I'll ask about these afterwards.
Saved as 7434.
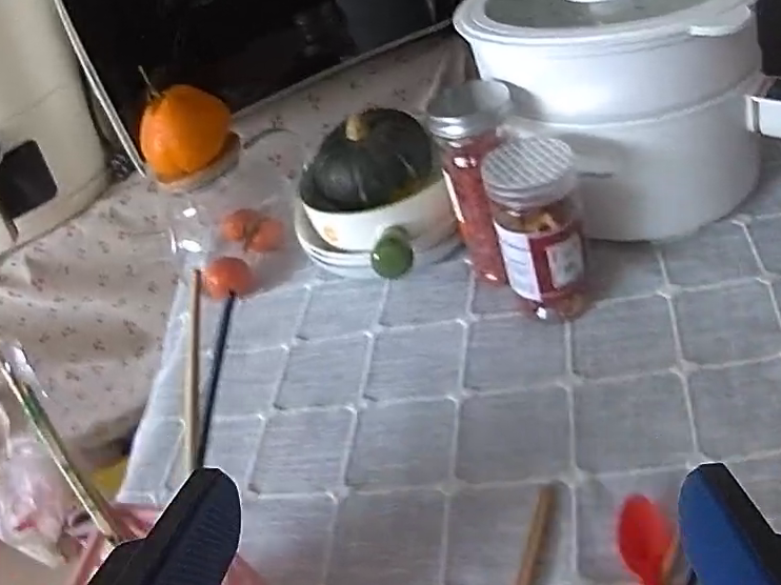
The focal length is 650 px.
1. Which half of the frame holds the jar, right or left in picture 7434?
Right.
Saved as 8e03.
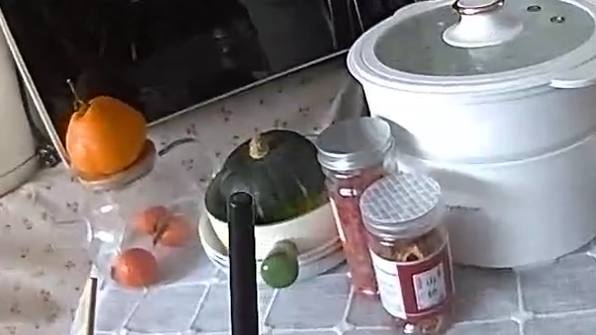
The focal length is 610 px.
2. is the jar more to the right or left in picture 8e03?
Right.
